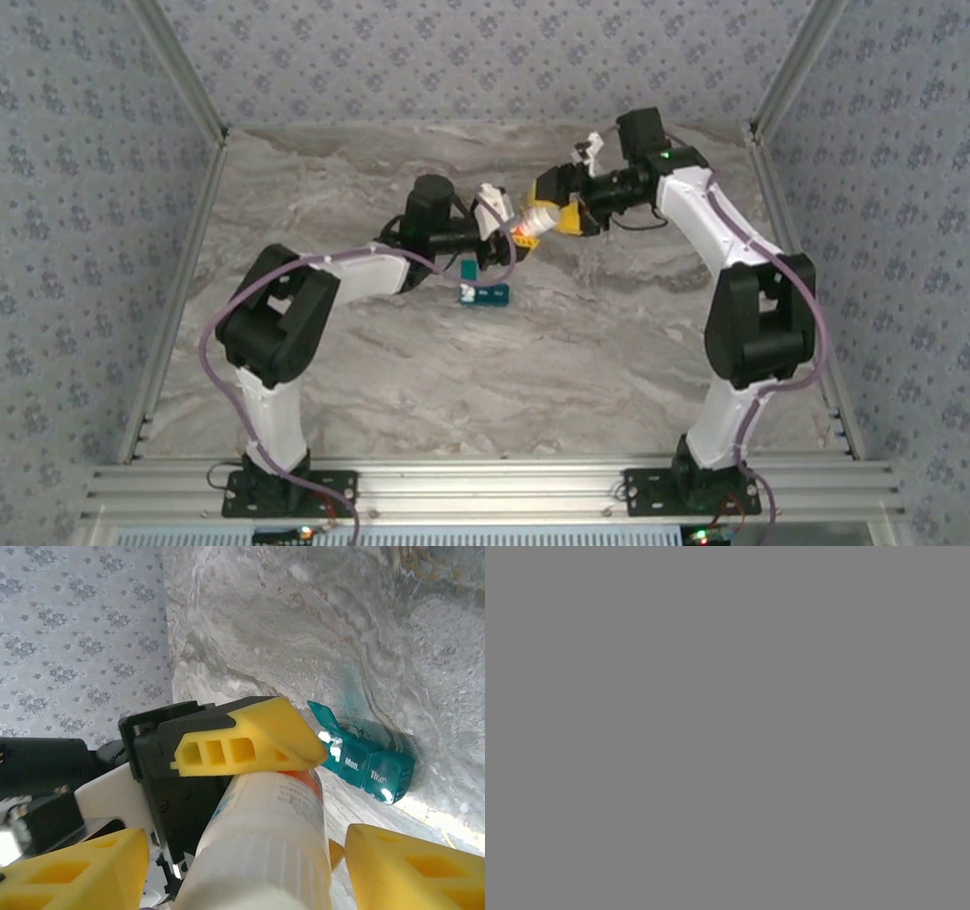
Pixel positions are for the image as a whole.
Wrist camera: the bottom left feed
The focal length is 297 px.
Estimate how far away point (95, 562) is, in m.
0.62
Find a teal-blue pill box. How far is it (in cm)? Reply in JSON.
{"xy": [368, 762], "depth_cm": 25.0}
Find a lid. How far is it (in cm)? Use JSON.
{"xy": [322, 716], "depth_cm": 26.6}
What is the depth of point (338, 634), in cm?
28.1
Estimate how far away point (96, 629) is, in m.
0.65
